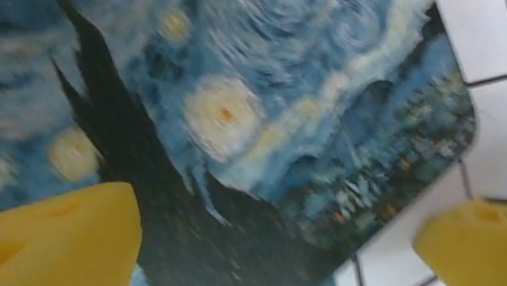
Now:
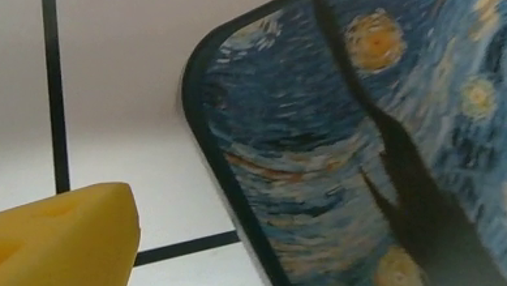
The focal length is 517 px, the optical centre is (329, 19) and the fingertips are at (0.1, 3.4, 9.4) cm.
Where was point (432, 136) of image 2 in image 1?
[127, 47]
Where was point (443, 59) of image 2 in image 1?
out of view
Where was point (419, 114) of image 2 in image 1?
[117, 27]
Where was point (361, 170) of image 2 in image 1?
[53, 61]
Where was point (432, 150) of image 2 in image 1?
[124, 57]
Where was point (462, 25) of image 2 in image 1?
out of view
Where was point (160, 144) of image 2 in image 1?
out of view
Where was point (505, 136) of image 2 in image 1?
[193, 59]
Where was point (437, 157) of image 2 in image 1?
[128, 64]
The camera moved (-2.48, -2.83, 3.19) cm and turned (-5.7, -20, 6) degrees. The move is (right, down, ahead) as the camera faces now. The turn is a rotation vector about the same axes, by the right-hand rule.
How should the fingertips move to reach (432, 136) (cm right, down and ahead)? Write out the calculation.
Same point in image 1: (127, 47)
Lens distortion: small
Corrected for the turn = (127, 47) rotated by (5.7, 20, -6) degrees = (318, 5)
Disparity in y = 5 − 136 = -131 px
Pixels from centre = 5 − 19 = -14 px
Depth = (focal length × move down − pixels from centre × move ahead) ÷ disparity = (517 × (-2.83) − (-14) × 3.19) ÷ (-131) = (-1463.11 − (-44.66)) ÷ (-131) = -1418.45 ÷ (-131) = 10.8 cm
Right of the camera = (x − centre x) × depth ÷ focal length = (432 − 329) × 10.8 ÷ 517 = 2.2 cm
Down from the camera = (y − centre y) × depth ÷ focal length = (136 − 19) × 10.8 ÷ 517 = 2.4 cm
From the fingertips = (right, down, depth) − fingertips = (2.2, 2.4, 10.8) − (0.1, 3.4, 9.4) = (2.1, -1.0, 1.4) cm
Would closing now pinch that exact spot? no
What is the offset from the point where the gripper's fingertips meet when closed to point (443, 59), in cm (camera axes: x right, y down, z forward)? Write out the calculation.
Same point in image 1: out of view, so can't triangulate
Depth by eye ≈ 11.3 cm
Right of the camera = (x − centre x) × depth ÷ focal length = (443 − 329) × 11.3 ÷ 517 = 2.5 cm
Down from the camera = (y − centre y) × depth ÷ focal length = (59 − 19) × 11.3 ÷ 517 = 0.9 cm
From the fingertips = (right, down, depth) − fingertips = (2.5, 0.9, 11.3) − (0.1, 3.4, 9.4) = (2.4, -2.5, 1.9) cm
Would closing now pinch that exact spot? no
